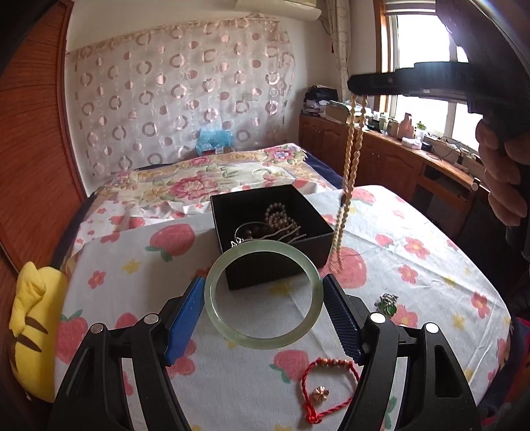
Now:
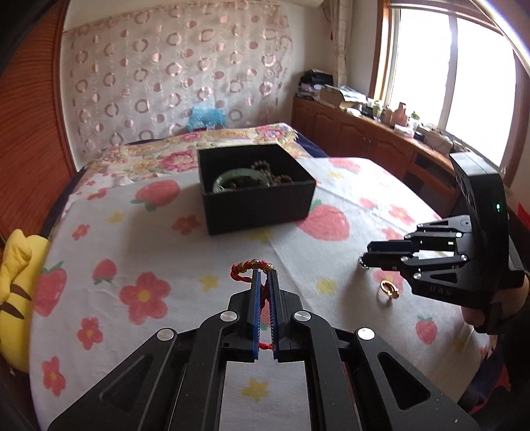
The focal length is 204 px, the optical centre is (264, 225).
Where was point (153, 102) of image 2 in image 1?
[160, 125]
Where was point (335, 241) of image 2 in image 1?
[353, 288]
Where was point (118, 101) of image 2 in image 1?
[125, 125]
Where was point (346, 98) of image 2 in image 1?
[352, 113]
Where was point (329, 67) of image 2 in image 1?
[332, 81]
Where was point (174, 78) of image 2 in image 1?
[180, 101]
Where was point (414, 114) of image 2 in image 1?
[420, 124]
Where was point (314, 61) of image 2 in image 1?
[317, 76]
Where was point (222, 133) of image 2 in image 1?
[231, 156]
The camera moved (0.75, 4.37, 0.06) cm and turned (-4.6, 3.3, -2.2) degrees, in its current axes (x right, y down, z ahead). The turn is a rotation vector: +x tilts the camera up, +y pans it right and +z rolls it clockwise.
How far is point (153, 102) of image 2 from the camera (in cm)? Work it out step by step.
In image 1: (160, 125)
Lens distortion: too large to triangulate
Depth ≈ 146.7 cm
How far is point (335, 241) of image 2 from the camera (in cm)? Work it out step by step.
In image 1: (353, 288)
Lens distortion: too large to triangulate
Depth ≈ 23.7 cm
